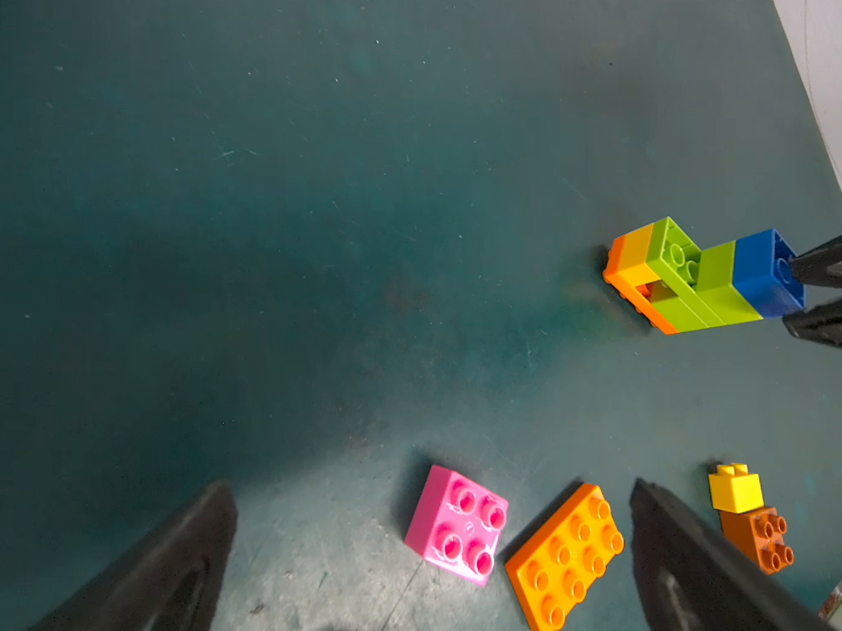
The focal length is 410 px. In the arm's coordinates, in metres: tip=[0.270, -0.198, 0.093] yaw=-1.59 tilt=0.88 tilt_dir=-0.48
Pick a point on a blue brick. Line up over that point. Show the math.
Blue brick: at (761, 275)
Spot straight below the gripper: (343, 469)
Offset right in the picture ≈ 0.187 m
Offset up in the picture ≈ 0.080 m
Picture right, in the arm's axes = (cos(yaw), sin(yaw)) = (cos(-1.59), sin(-1.59)) = (-0.019, -1.000)
Picture up, in the arm's axes = (-sin(yaw), cos(yaw)) = (1.000, -0.019)
Move = offset right × picture right + offset up × picture up = 0.187 × (-0.019, -1.000) + 0.080 × (1.000, -0.019) = (0.076, -0.189) m
Goal = tip + move = (0.270, -0.198) + (0.076, -0.189) = (0.346, -0.387) m
Distance to move = √(0.076² + (-0.189)²) = 0.204 m
Lined up before moving (within 0.02 m)? 0.204 ≥ 0.02, so no
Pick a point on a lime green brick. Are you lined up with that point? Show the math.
Lime green brick: at (717, 292)
Spot straight below the gripper: (343, 469)
Offset right in the picture ≈ 0.186 m
Offset up in the picture ≈ 0.077 m
Picture right, in the arm's axes = (cos(yaw), sin(yaw)) = (cos(-1.59), sin(-1.59)) = (-0.019, -1.000)
Picture up, in the arm's axes = (-sin(yaw), cos(yaw)) = (1.000, -0.019)
Move = offset right × picture right + offset up × picture up = 0.186 × (-0.019, -1.000) + 0.077 × (1.000, -0.019) = (0.073, -0.187) m
Goal = tip + move = (0.270, -0.198) + (0.073, -0.187) = (0.343, -0.385) m
Distance to move = √(0.073² + (-0.187)²) = 0.201 m
Lined up (within 0.02 m)? 0.201 ≥ 0.02, so no
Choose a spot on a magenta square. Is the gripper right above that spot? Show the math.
Magenta square: at (461, 516)
Spot straight below the gripper: (343, 469)
Offset right in the picture ≈ 0.044 m
Offset up in the picture ≈ -0.018 m
Picture right, in the arm's axes = (cos(yaw), sin(yaw)) = (cos(-1.59), sin(-1.59)) = (-0.019, -1.000)
Picture up, in the arm's axes = (-sin(yaw), cos(yaw)) = (1.000, -0.019)
Move = offset right × picture right + offset up × picture up = 0.044 × (-0.019, -1.000) + (-0.018) × (1.000, -0.019) = (-0.019, -0.044) m
Goal = tip + move = (0.270, -0.198) + (-0.019, -0.044) = (0.251, -0.242) m
Distance to move = √((-0.019)² + (-0.044)²) = 0.048 m
Lined up (within 0.02 m)? 0.048 ≥ 0.02, so no
